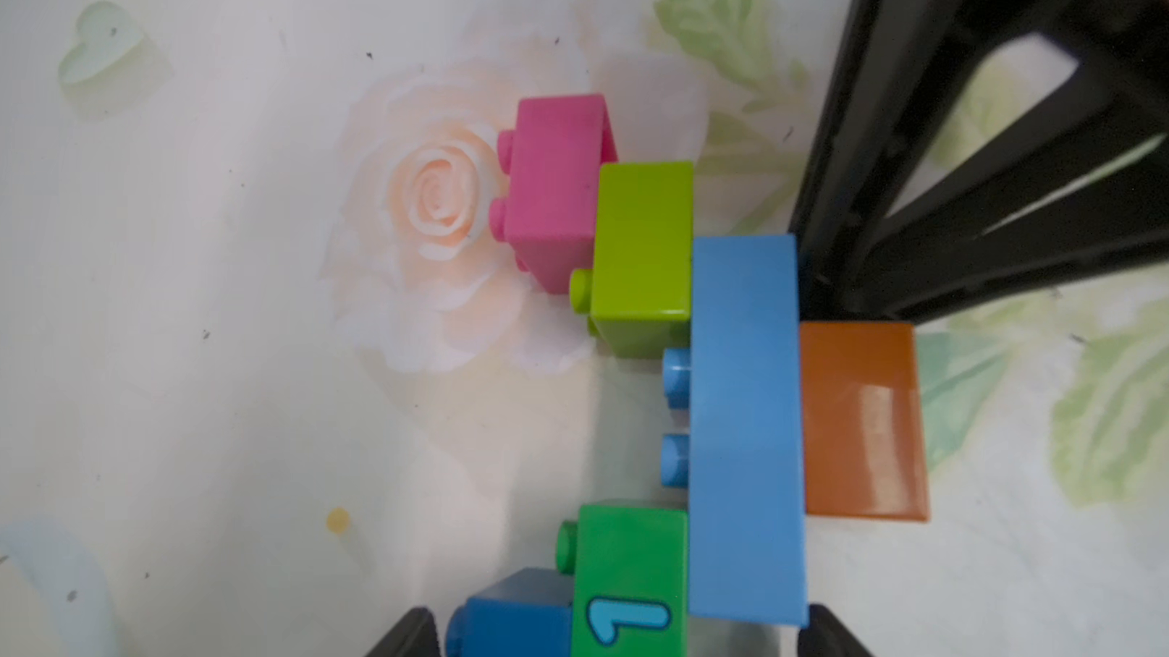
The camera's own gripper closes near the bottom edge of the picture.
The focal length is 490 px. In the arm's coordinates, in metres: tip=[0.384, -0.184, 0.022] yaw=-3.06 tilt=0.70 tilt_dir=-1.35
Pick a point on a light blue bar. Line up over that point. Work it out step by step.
Light blue bar: pixel (745, 429)
Going straight down, the gripper lands at: (624, 636)
Offset right in the image ≈ 0.024 m
Offset up in the image ≈ 0.035 m
Image right, in the arm's axes = (cos(yaw), sin(yaw)) = (cos(-3.06), sin(-3.06)) = (-0.997, -0.082)
Image up, in the arm's axes = (-sin(yaw), cos(yaw)) = (0.082, -0.997)
Move = offset right · image right + offset up · image up = 0.024 · (-0.997, -0.082) + 0.035 · (0.082, -0.997) = (-0.021, -0.037) m
Goal = tip + move = (0.384, -0.184) + (-0.021, -0.037) = (0.363, -0.221) m
Distance to move = √((-0.021)² + (-0.037)²) = 0.043 m
Lined up before moving (within 0.02 m)? 0.043 ≥ 0.02, so no
